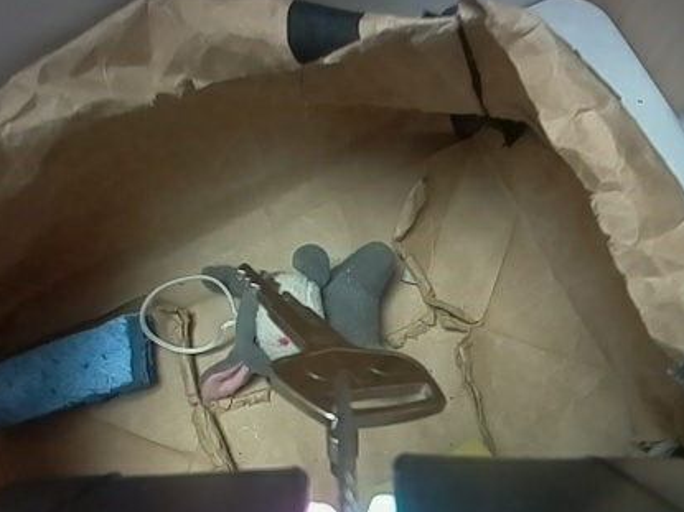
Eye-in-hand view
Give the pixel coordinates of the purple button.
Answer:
not in frame
What is the depth value of the plush mouse? Answer in mm.
Answer:
206
The surface at (94,173) — depth? Answer in mm.
Answer:
197
